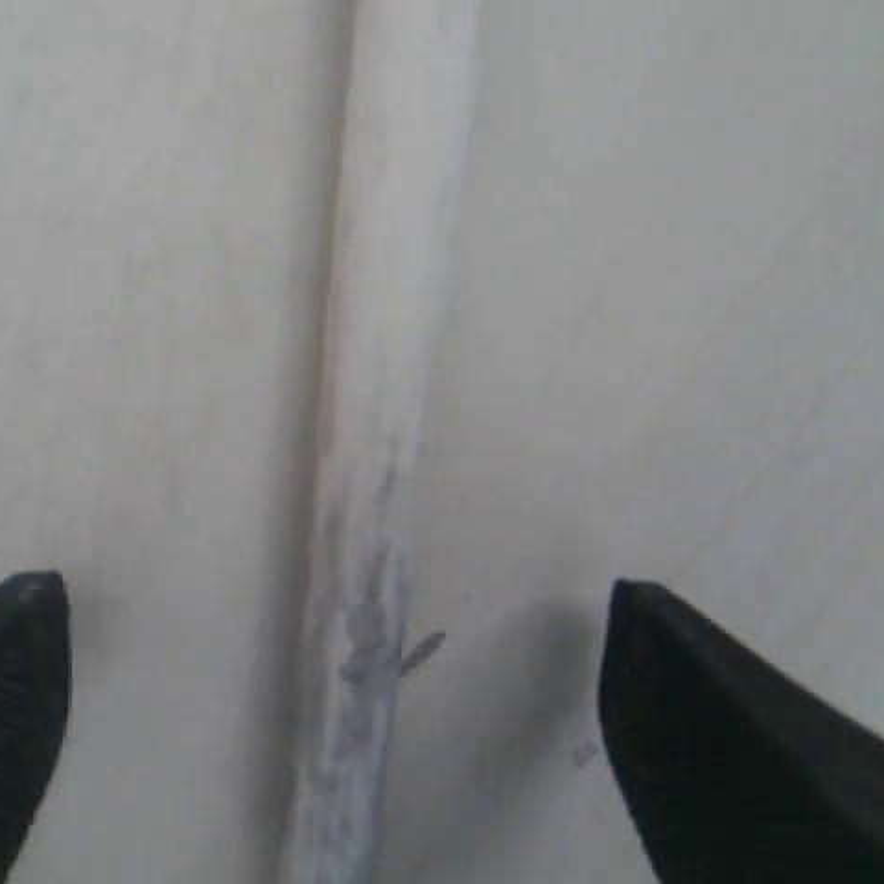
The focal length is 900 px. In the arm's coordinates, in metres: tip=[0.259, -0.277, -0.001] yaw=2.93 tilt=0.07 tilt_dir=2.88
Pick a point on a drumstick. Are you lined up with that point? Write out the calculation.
Drumstick: pixel (380, 463)
Spot straight below the gripper: (351, 643)
Gap right in the image ≈ 0.004 m
Gap up in the image ≈ 0.024 m
Image right, in the arm's axes = (cos(yaw), sin(yaw)) = (cos(2.93), sin(2.93)) = (-0.978, 0.210)
Image up, in the arm's axes = (-sin(yaw), cos(yaw)) = (-0.210, -0.978)
Move = gap right × image right + gap up × image up = 0.004 × (-0.978, 0.210) + 0.024 × (-0.210, -0.978) = (-0.009, -0.023) m
Goal = tip + move = (0.259, -0.277) + (-0.009, -0.023) = (0.250, -0.300) m
Distance to move = √((-0.009)² + (-0.023)²) = 0.025 m
Lined up (within 0.02 m)? 0.025 ≥ 0.02, so no
